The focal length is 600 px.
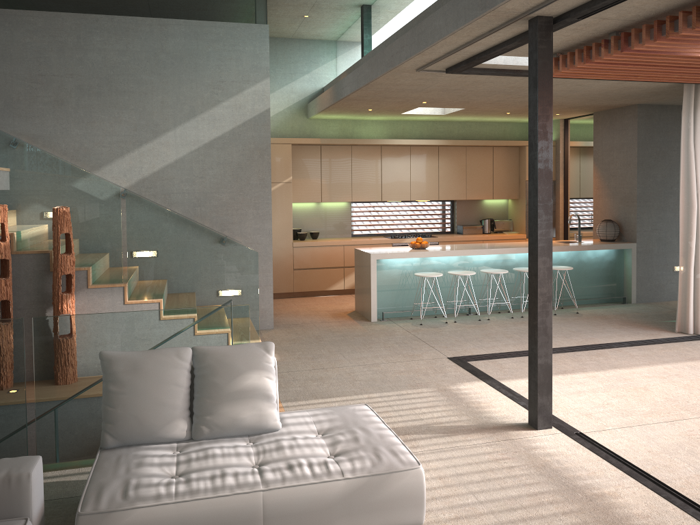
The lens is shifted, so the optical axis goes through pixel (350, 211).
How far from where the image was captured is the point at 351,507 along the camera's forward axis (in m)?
2.84

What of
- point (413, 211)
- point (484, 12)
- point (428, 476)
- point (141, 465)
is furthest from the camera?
point (413, 211)

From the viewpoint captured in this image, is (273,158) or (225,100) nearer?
(225,100)

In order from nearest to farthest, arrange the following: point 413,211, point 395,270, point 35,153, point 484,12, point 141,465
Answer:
point 141,465
point 484,12
point 35,153
point 395,270
point 413,211

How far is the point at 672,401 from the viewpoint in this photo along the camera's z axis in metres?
4.95

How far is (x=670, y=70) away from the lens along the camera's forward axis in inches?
210

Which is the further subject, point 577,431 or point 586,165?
point 586,165

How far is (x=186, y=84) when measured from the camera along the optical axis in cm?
723

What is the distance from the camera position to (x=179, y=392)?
10.8 ft

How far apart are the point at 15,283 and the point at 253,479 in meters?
3.83

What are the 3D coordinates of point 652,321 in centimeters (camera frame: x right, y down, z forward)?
(389, 141, 778)

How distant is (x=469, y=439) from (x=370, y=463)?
1.48 m

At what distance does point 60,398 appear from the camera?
3.79 meters

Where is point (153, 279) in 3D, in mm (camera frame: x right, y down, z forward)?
(-1931, 663, 5936)

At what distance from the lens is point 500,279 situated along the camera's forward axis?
26.8 feet

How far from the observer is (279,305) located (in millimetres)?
9149

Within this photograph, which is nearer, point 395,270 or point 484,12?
point 484,12

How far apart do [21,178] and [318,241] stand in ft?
16.3

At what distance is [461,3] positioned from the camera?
4.49 meters

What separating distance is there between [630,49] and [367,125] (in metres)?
6.31

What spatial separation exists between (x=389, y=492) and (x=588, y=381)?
3254 millimetres

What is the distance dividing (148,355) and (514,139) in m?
9.31

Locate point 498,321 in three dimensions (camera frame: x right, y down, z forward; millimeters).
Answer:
(1938, 1432, 7874)
